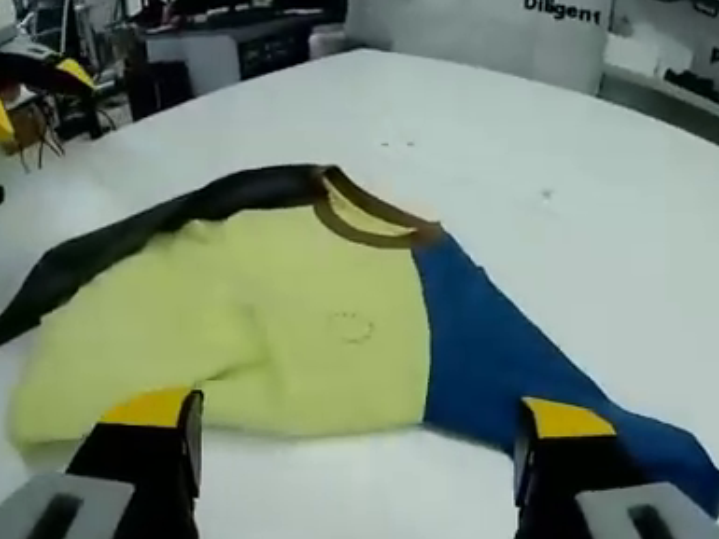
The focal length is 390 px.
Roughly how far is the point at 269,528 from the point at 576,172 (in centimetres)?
52.2

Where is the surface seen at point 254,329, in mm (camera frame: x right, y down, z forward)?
(-67, 40, 249)

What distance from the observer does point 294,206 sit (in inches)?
15.51

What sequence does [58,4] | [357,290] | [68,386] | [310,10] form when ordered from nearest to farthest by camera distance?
1. [68,386]
2. [357,290]
3. [58,4]
4. [310,10]

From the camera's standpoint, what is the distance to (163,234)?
13.76 inches

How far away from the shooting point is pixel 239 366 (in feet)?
0.75

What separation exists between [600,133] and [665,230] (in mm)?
309

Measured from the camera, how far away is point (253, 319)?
25.5 cm

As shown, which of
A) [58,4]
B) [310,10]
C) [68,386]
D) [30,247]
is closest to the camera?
[68,386]

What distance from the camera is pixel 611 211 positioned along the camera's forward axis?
39.5 centimetres

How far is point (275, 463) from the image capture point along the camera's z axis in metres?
0.21

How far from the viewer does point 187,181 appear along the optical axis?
0.45 m

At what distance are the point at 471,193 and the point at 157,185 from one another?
38.4cm

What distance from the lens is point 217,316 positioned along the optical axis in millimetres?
253

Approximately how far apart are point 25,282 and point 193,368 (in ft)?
0.79

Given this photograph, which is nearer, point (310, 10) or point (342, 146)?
point (342, 146)

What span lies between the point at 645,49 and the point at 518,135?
1.56 metres

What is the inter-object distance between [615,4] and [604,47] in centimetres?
67.1

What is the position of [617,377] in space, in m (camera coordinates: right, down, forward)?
(0.187, 0.085, 0.236)

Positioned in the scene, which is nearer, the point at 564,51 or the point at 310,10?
the point at 564,51

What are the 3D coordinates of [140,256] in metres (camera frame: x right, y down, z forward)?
(-0.203, -0.007, 0.327)

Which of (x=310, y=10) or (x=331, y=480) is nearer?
(x=331, y=480)

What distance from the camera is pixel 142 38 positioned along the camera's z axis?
2255 mm
